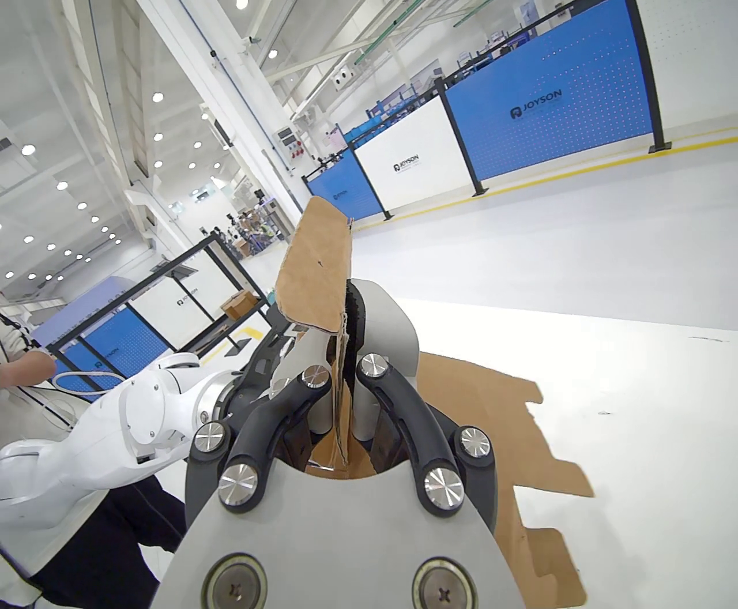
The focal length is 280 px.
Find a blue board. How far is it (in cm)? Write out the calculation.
Pixel: (569, 91)
Endpoints: (533, 39), (566, 155)
Size in the image = √((566 - 533)² + (155 - 39)²) = 121 px
Real size ≈ 87.3 cm
Depth = focal length × real size / size in the image = 280 × 87.3 / 121 = 202.0 cm
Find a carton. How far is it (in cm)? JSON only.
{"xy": [485, 398], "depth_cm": 37.1}
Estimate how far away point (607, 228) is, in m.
1.477
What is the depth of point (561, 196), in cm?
197.4
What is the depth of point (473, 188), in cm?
296.2
